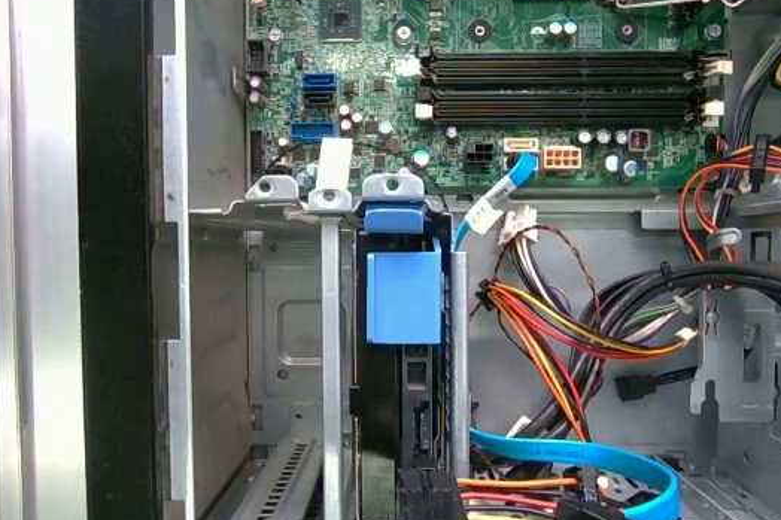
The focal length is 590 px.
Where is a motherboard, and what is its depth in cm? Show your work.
Location: (456, 39)
Opposite edges: (248, 48), (720, 48)
Span in the image = 720 - 248 = 472 px
Physical span: about 24.3 cm
Depth = focal length * physical span / span in the image = 590 * 24.3 / 472 = 30.4 cm
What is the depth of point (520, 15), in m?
0.302
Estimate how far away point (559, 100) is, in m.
0.299
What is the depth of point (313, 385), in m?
0.327
